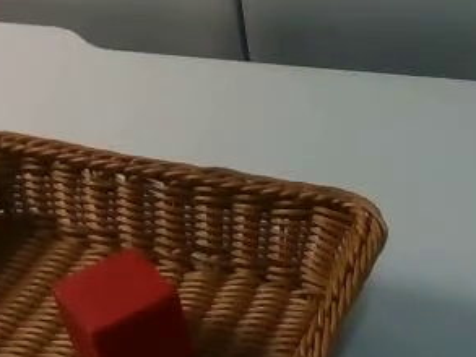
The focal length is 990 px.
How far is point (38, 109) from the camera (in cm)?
74.7
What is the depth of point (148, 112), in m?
0.740
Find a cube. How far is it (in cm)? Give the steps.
Pixel: (119, 309)
Edges: (75, 347), (178, 295)
Size in pixels = sqrt((178 - 75)^2 + (347 - 295)^2) = 115 px
Real size: about 6.4 cm
Distance = focal length * real size / size in pixels = 990 * 6.4 / 115 = 55.1 cm
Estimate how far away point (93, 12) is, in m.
0.913
